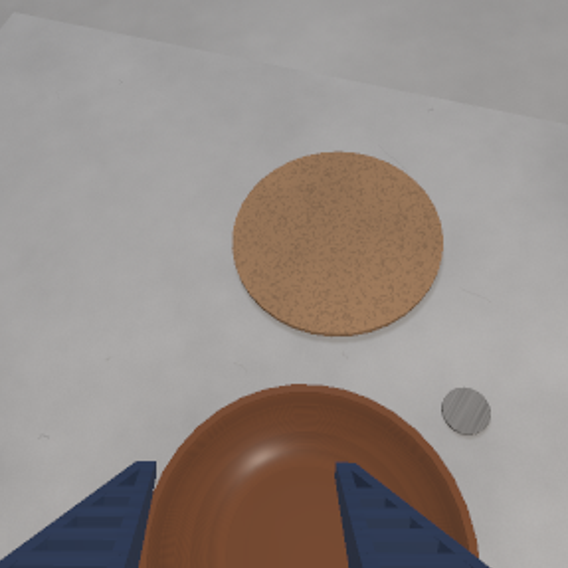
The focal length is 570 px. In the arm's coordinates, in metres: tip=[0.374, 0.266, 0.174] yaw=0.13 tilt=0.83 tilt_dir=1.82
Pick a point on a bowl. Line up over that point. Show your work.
Bowl: at (280, 509)
Where the gripper would land if lowered straight down: (278, 504)
Gap right in the image ≈ 0.001 m
Gap up in the image ≈ -0.002 m
Image right, in the arm's axes = (cos(yaw), sin(yaw)) = (cos(0.13), sin(0.13)) = (0.992, 0.130)
Image up, in the arm's axes = (-sin(yaw), cos(yaw)) = (-0.130, 0.992)
Move = gap right × image right + gap up × image up = 0.001 × (0.992, 0.130) + (-0.002) × (-0.130, 0.992) = (0.001, -0.002) m
Goal = tip + move = (0.374, 0.266) + (0.001, -0.002) = (0.375, 0.264) m
Length of the move = √(0.001² + (-0.002)²) = 0.002 m
Lined up before the move (within 0.02 m)? 0.002 < 0.02, so yes
